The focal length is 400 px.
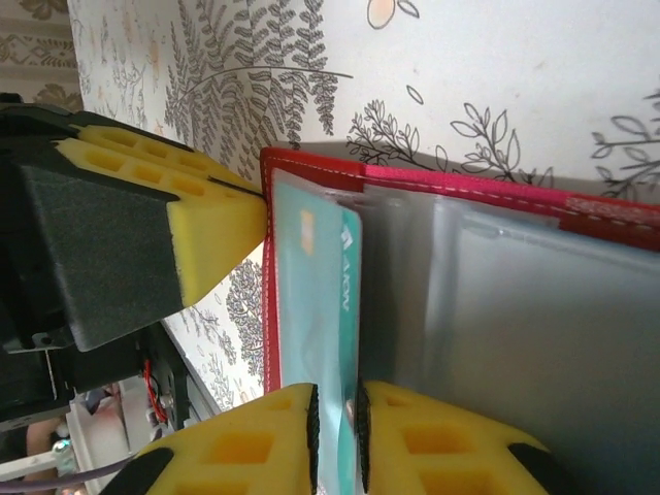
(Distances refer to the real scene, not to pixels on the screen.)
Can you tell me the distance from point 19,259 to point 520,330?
123 mm

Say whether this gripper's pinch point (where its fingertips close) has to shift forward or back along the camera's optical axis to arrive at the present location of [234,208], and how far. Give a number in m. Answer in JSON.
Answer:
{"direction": "forward", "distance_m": 0.030}

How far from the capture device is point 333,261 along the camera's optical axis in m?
0.095

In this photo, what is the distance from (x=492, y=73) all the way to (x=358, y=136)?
0.038 meters

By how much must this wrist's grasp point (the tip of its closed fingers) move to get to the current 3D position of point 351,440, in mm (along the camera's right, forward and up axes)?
(3, 6, -12)

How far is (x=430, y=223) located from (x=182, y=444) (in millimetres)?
61

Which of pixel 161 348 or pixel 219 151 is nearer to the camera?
pixel 219 151

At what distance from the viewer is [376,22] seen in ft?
0.292

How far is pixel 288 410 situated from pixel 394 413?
0.020 m

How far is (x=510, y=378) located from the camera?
0.240ft

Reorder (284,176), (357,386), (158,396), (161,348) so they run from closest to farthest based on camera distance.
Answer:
(357,386)
(284,176)
(161,348)
(158,396)

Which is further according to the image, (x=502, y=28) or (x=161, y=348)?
(x=161, y=348)

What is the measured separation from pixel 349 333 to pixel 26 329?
0.099m

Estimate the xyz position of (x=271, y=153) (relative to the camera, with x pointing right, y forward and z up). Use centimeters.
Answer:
(-2.0, 13.0, 3.0)

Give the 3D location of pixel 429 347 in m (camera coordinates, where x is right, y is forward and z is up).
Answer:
(0.021, 0.088, -0.022)

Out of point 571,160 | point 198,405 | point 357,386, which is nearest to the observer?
point 571,160

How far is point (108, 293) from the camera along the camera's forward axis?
0.113 m

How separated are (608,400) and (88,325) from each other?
12.5 centimetres

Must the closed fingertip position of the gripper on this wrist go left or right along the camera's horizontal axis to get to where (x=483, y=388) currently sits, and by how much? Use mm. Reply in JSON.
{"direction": "right", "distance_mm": 28}

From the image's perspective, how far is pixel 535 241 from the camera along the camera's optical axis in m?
0.065

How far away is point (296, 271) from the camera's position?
0.388ft

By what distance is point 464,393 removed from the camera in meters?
0.082

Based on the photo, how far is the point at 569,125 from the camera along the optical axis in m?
0.062

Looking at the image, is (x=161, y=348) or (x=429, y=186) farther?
(x=161, y=348)

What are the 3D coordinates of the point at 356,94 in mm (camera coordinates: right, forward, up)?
(6, 98, 37)

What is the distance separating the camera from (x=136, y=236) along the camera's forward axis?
107mm

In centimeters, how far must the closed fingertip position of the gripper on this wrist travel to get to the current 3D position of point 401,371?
1.7
